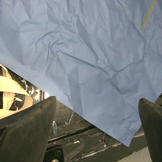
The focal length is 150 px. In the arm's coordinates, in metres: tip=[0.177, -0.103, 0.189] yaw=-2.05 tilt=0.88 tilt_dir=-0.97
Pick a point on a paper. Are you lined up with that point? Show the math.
Paper: at (93, 60)
Where the gripper would land if lowered vertically: (55, 82)
Gap right in the image ≈ 0.085 m
Gap up in the image ≈ 0.043 m
Image right, in the arm's axes = (cos(yaw), sin(yaw)) = (cos(-2.05), sin(-2.05)) = (-0.461, -0.887)
Image up, in the arm's axes = (-sin(yaw), cos(yaw)) = (0.887, -0.461)
Move = gap right × image right + gap up × image up = 0.085 × (-0.461, -0.887) + 0.043 × (0.887, -0.461) = (-0.001, -0.095) m
Goal = tip + move = (0.177, -0.103) + (-0.001, -0.095) = (0.176, -0.198) m
Length of the move = √((-0.001)² + (-0.095)²) = 0.095 m
Lined up (within 0.02 m)? 0.095 ≥ 0.02, so no
